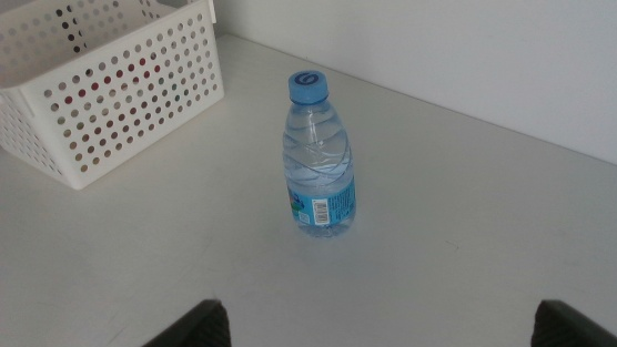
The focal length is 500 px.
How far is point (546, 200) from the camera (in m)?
0.527
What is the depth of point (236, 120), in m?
0.664
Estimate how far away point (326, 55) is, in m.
0.743
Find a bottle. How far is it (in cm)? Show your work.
Location: (320, 155)
Opposite edges: (283, 157), (350, 149)
Apparent span = sqrt((350 - 283)^2 + (157 - 149)^2) = 67 px
True span ≈ 6.1 cm
Depth = focal length * true span / apparent span = 500 * 6.1 / 67 = 45.5 cm
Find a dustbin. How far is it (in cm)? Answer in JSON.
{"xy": [111, 100], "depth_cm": 54.7}
